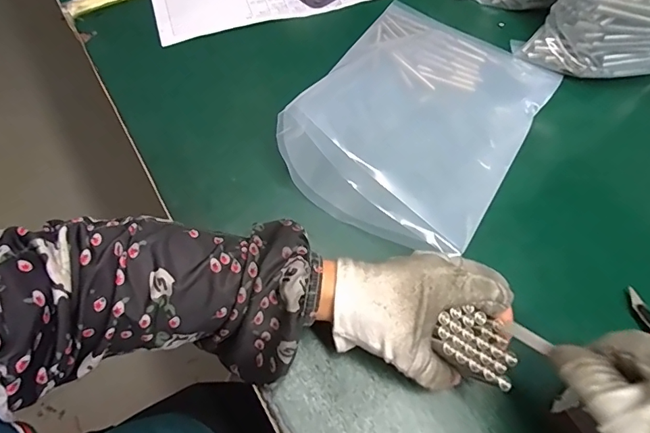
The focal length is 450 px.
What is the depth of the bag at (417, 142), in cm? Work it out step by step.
Edges: (458, 30), (348, 224)
True size ≈ 19.4 cm
Size in pixels = √((458 - 348)² + (224 - 30)²) = 223 px
Distance = focal length · true size / size in pixels = 450 · 19.4 / 223 = 39.1 cm
